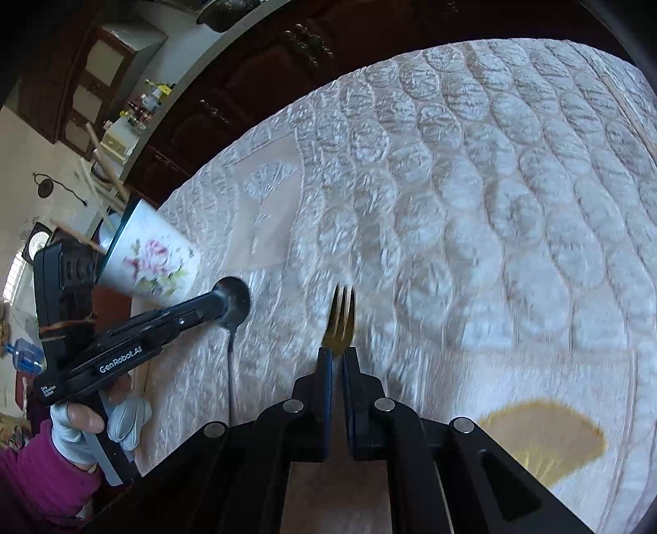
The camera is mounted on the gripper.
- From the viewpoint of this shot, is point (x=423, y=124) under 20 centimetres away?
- yep
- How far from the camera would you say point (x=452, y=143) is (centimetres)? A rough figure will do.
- approx. 13 centimetres
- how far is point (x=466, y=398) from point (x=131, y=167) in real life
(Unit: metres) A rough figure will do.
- approx. 1.49 metres
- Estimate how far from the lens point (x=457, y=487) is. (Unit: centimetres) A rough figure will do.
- approx. 5 centimetres
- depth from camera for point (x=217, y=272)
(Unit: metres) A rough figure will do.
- approx. 0.24 metres
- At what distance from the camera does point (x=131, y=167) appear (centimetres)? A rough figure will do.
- approx. 87 centimetres
